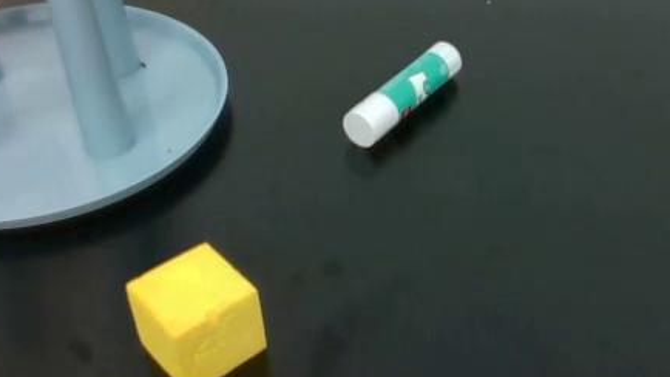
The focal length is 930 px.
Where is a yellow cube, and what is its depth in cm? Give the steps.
Location: (195, 315)
Edges: (164, 261), (232, 370)
Apparent size = √((232 − 164)² + (370 − 261)²) = 128 px
Physical size ≈ 4.9 cm
Depth = focal length × physical size ÷ apparent size = 930 × 4.9 ÷ 128 = 35.6 cm
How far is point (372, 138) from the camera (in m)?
0.461
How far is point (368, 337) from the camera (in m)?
0.370
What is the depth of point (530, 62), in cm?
52.9
